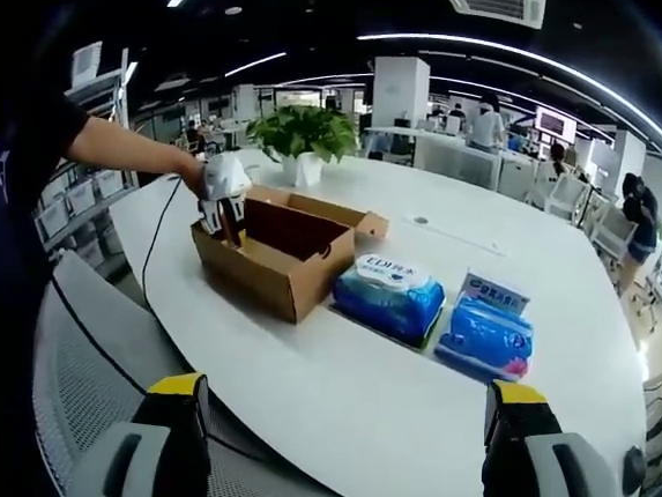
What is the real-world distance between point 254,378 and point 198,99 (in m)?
7.203

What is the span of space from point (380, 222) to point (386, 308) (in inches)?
8.20

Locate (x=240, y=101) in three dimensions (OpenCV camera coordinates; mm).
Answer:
(-2417, -3921, 5298)

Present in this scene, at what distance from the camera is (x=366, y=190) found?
0.829 m

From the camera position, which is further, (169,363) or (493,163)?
(493,163)

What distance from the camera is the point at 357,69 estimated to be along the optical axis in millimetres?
4829

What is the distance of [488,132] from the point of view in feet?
6.695

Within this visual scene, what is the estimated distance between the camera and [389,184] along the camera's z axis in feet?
2.940

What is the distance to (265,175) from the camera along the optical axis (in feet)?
3.397

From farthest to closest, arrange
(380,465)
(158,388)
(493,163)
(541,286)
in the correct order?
1. (493,163)
2. (541,286)
3. (380,465)
4. (158,388)

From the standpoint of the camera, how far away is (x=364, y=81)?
505.4 cm

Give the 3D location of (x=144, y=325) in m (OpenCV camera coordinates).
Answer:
(-0.306, 0.115, 0.298)

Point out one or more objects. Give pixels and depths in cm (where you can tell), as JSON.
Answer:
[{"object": "white table", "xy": [359, 398], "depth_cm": 24.1}, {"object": "grey mesh chair", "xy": [94, 375]}, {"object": "open cardboard shoe box", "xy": [272, 276], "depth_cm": 31.1}, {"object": "potted plant", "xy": [304, 132], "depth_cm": 73.2}]

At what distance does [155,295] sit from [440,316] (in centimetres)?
52.5

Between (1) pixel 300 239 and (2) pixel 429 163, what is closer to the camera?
(1) pixel 300 239

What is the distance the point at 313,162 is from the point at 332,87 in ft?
19.309

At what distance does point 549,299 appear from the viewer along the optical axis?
0.346 meters

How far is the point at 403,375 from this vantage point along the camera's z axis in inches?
10.34
